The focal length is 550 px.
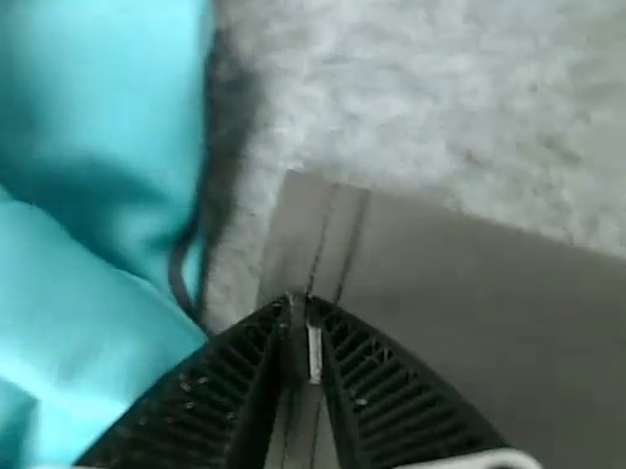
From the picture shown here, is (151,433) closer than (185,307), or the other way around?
(151,433)

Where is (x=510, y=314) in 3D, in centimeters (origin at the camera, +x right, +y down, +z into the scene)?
(4.9, 2.0, 13.5)

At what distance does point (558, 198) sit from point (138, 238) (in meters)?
0.10

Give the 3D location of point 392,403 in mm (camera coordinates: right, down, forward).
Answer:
(13, 28, 91)

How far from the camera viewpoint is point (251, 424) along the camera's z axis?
3.65 inches

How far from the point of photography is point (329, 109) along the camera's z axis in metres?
0.13

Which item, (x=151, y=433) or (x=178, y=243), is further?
(x=178, y=243)

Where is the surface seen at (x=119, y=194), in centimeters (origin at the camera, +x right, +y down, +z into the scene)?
(-4.2, -0.9, 12.1)

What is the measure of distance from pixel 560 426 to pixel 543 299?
0.106 ft

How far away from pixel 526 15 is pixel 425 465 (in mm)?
104

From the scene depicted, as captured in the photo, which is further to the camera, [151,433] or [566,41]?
[566,41]

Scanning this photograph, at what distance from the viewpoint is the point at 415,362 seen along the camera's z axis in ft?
0.33

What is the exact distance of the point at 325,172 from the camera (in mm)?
132

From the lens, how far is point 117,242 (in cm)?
12.4

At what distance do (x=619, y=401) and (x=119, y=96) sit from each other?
13.6cm

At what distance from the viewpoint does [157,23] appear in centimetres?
11.1

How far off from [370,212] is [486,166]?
0.03 meters

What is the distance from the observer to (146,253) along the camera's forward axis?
12.6 centimetres

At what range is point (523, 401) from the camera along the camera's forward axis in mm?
138

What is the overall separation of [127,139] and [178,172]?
0.48 inches

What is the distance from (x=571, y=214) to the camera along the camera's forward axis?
13.2 cm
